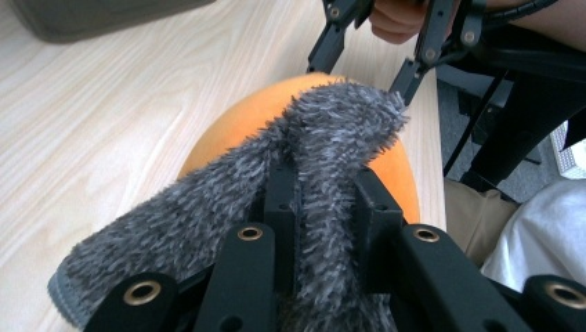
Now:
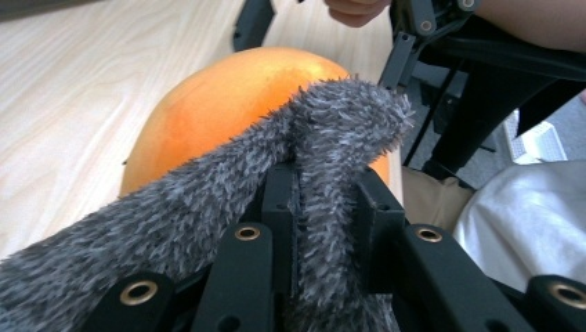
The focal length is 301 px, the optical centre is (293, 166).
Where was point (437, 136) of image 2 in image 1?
[476, 146]
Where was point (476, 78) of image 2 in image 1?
[521, 87]
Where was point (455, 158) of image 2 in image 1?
[496, 170]
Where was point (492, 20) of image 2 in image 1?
[543, 30]
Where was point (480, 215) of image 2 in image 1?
[526, 229]
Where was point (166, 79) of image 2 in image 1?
[220, 90]
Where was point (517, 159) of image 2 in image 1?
[565, 173]
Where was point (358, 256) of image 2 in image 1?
on the gripper
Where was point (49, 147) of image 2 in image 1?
[122, 150]
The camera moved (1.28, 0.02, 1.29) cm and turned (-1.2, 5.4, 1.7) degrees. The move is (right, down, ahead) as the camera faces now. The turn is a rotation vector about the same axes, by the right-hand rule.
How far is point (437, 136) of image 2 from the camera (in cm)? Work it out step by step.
Same point in image 1: (476, 146)
Lens distortion: small
Corrected for the turn = (476, 146) rotated by (1.2, -5.4, -1.7) degrees = (439, 136)
Disparity in x = 439 - 437 = 2 px, too small to triangulate
Depth by eye ≈ 127.7 cm
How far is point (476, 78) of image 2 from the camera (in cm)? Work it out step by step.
Same point in image 1: (521, 87)
Lens distortion: small
Corrected for the turn = (521, 87) rotated by (1.2, -5.4, -1.7) degrees = (478, 79)
Disparity in x = 478 - 476 = 2 px, too small to triangulate
Depth by eye ≈ 40.1 cm
